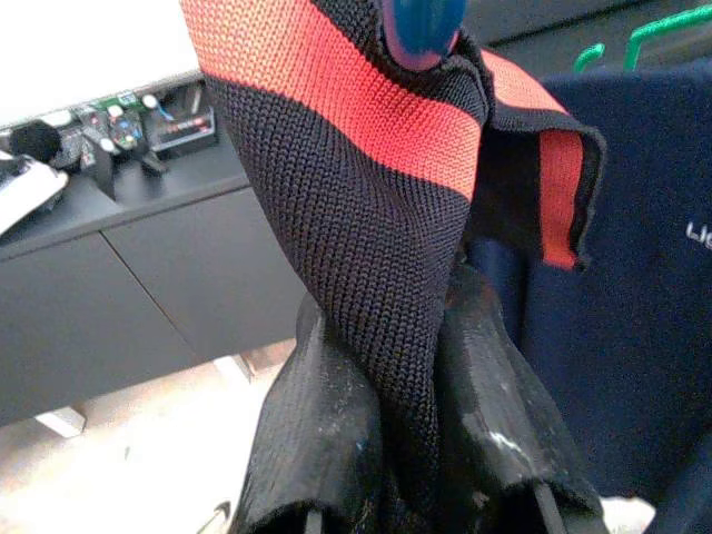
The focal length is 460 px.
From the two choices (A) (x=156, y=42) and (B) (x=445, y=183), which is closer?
(B) (x=445, y=183)

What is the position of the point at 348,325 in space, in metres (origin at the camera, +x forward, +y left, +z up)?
(0.061, 0.002, -0.008)

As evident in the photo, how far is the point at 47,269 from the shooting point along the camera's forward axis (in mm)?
590

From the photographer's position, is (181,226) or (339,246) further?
(181,226)

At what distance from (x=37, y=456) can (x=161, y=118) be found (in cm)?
81.2

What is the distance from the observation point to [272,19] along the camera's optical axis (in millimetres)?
60

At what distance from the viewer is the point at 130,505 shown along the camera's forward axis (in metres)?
0.876

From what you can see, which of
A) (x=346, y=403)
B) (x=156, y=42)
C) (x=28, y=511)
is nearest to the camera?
(x=346, y=403)

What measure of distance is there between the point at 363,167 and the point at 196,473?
994 mm

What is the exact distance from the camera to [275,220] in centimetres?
6.4

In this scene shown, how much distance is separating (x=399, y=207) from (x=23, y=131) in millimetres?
828

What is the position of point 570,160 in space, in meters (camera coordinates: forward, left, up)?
(0.101, -0.047, 0.024)

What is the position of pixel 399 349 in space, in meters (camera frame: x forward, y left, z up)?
(0.060, -0.005, -0.011)

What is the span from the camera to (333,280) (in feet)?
0.198

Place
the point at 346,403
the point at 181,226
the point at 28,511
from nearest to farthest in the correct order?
the point at 346,403, the point at 181,226, the point at 28,511

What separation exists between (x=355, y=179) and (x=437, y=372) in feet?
0.097

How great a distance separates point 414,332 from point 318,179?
2.4cm

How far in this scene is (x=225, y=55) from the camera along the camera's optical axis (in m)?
0.061

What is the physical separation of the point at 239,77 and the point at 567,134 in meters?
0.071

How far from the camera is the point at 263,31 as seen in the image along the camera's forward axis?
6.0cm

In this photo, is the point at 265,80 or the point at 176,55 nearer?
the point at 265,80

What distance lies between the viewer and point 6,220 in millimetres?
569

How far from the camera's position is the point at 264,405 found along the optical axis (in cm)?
6.1
